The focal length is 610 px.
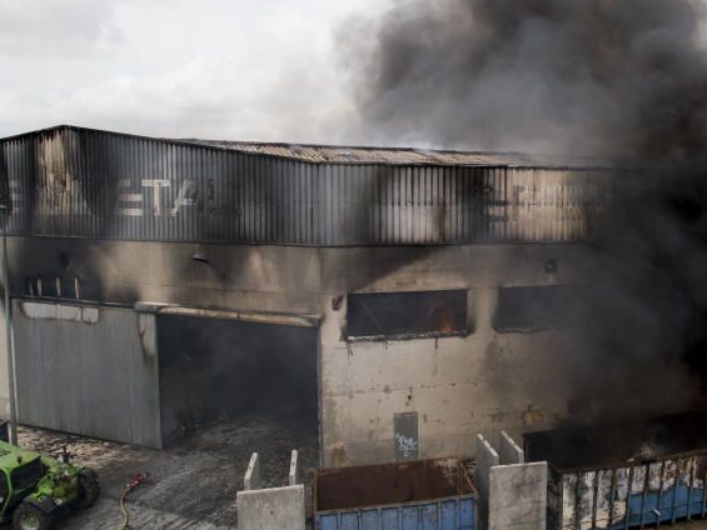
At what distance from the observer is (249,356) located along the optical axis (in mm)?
20555

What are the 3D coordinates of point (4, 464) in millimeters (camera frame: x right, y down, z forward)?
(-6486, 3777, 13178)

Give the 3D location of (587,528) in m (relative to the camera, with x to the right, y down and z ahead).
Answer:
(4.33, 4.87, 10.90)

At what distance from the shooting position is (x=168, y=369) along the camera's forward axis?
17199 mm

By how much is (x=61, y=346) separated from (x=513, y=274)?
1235 centimetres

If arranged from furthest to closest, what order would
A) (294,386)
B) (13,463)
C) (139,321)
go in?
(294,386), (139,321), (13,463)

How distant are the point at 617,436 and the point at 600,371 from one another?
6.53ft

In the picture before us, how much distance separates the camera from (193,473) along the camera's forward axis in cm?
1562

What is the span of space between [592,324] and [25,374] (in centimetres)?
1565

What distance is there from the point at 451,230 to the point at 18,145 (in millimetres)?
12318

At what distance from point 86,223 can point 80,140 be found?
6.95ft

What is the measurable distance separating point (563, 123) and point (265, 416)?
13.1 meters

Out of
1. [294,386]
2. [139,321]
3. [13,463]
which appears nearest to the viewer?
[13,463]

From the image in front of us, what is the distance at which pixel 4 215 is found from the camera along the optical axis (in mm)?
18968

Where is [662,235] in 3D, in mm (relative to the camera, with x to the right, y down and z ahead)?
(7635, -719, 14082)

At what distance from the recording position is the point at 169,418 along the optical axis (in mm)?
17270

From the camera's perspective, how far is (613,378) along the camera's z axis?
48.9ft

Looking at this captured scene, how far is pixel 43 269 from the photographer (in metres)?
18.4

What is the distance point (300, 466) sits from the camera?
15574 millimetres

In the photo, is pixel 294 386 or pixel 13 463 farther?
pixel 294 386

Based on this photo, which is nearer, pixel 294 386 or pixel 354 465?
pixel 354 465

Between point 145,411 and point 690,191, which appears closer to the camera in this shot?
point 690,191

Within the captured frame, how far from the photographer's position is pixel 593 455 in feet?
41.4
